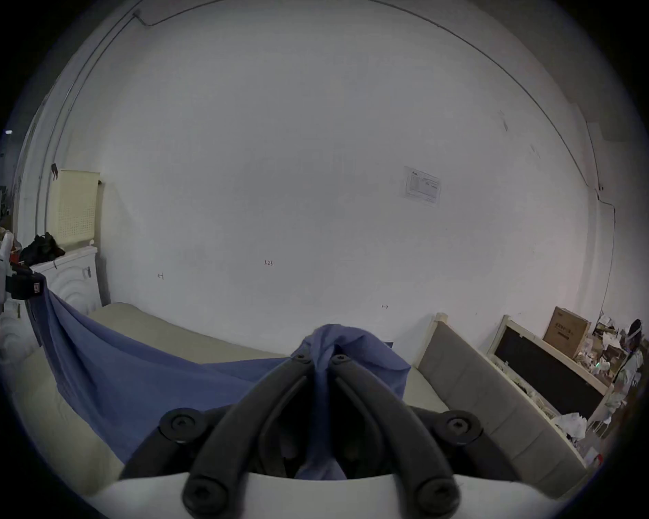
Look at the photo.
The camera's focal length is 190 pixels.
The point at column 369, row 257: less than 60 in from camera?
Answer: yep
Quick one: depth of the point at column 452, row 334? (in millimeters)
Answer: 782 mm
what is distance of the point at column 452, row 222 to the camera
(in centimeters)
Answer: 90.5 cm
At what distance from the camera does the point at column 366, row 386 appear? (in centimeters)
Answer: 6.7 cm
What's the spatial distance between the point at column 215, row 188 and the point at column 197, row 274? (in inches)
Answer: 17.1 in
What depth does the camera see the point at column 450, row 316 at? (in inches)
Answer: 40.0 in
